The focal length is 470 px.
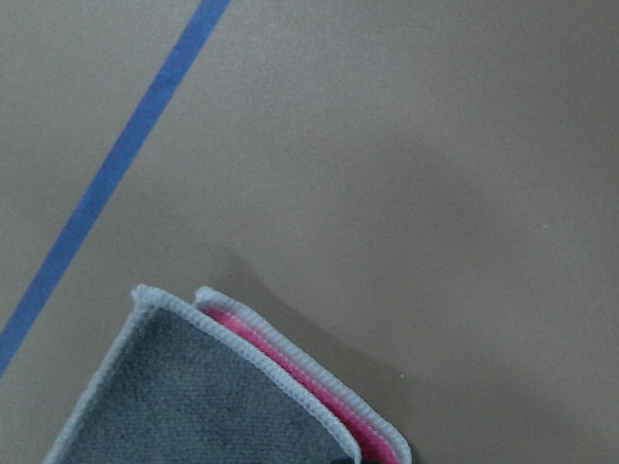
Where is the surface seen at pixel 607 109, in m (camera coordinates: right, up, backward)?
(0.098, 0.041, -0.155)

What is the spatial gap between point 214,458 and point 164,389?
32 millimetres

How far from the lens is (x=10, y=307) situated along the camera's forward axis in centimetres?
19.8

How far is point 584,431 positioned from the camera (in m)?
0.16

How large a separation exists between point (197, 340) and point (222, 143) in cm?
7.5

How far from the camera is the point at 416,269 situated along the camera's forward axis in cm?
16.7

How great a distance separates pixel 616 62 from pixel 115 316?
20.3 centimetres

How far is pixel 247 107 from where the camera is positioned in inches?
6.98

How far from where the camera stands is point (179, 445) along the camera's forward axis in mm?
181

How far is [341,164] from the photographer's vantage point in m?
0.17

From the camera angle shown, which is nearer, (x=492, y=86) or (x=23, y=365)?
(x=492, y=86)

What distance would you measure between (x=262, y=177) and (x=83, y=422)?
0.12m

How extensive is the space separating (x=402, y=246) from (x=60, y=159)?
0.14 m

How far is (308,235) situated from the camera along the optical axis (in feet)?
0.57

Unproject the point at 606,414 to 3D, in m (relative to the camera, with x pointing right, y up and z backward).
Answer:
(0.100, -0.061, -0.157)

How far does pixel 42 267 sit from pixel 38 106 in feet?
0.22

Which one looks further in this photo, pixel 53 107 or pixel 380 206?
pixel 53 107

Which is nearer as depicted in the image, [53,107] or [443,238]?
[443,238]

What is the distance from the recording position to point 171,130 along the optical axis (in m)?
0.18

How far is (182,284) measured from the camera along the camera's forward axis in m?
0.18

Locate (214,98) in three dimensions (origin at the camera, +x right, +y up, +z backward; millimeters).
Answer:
(-36, 51, -180)
